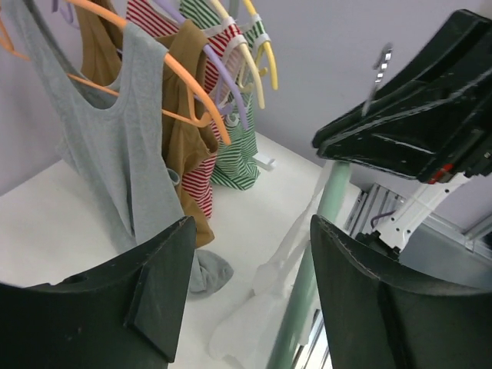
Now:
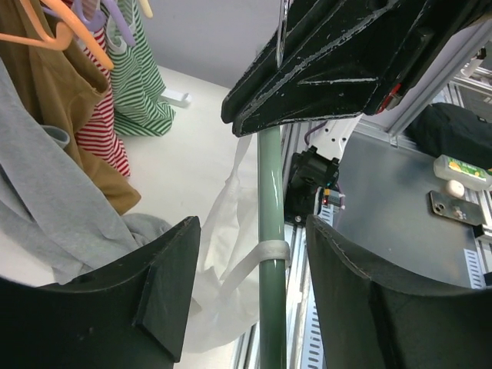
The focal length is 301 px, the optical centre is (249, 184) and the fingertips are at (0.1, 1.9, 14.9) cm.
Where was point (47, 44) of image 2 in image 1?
[192, 122]
